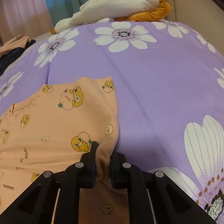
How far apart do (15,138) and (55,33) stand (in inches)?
34.72

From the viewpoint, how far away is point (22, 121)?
0.14 metres

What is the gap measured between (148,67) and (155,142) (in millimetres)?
160

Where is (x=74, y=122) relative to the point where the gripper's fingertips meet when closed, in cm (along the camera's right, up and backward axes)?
(-4.0, 3.1, -0.2)

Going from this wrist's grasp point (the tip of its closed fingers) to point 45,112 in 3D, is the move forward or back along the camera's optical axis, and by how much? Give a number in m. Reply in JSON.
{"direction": "forward", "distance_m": 0.019}

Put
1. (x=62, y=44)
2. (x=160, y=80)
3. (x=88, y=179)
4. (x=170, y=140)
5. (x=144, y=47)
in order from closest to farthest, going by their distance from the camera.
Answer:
(x=88, y=179) < (x=170, y=140) < (x=160, y=80) < (x=144, y=47) < (x=62, y=44)

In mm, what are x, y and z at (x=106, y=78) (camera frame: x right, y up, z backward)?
(-10, 60, -181)

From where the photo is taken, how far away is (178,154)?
0.09 meters

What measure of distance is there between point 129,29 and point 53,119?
0.43 metres

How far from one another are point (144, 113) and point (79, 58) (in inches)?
9.42

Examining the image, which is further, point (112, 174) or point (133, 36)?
point (133, 36)

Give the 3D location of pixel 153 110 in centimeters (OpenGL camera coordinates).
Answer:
(5.4, 0.3, -13.4)

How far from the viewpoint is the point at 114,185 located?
0.06m

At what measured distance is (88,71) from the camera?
21.3cm

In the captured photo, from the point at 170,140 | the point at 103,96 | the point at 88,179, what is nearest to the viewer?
the point at 88,179

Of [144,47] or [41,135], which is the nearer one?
[41,135]

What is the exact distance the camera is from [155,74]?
0.18 metres

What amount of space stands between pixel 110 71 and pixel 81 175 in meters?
0.18

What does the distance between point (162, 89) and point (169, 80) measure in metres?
0.03

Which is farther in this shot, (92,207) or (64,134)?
(64,134)

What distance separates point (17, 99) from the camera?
0.20m

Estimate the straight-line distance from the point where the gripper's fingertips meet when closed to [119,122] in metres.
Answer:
0.04

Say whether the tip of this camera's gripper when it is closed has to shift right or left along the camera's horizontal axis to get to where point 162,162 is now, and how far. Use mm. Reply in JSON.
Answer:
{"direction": "right", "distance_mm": 60}

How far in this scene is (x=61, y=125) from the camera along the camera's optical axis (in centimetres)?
12.8

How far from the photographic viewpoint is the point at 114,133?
11.1cm

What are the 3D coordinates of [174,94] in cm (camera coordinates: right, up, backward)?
(10.0, 2.9, -14.7)

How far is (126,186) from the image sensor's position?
6.2cm
